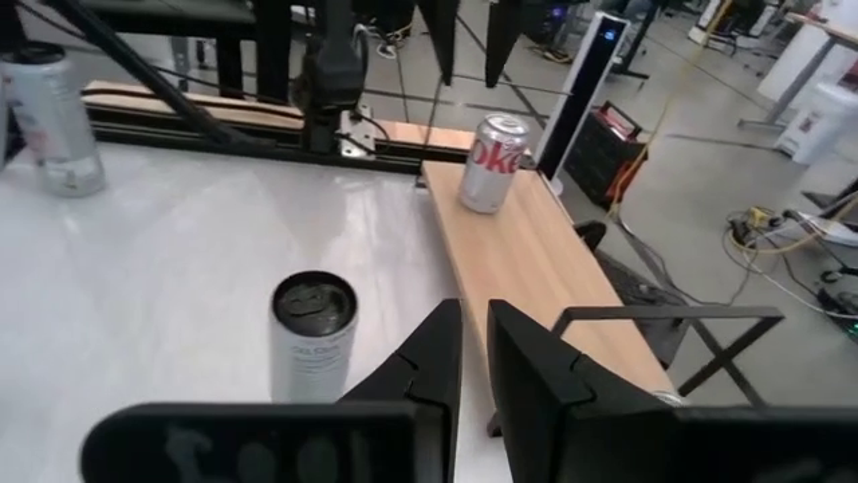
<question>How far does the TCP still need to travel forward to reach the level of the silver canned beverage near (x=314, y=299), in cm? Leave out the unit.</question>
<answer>15.7</answer>
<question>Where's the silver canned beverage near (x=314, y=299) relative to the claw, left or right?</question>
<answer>left</answer>
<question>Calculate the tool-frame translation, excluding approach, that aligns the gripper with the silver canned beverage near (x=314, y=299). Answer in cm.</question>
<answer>9.0 to the left, 7.9 down</answer>
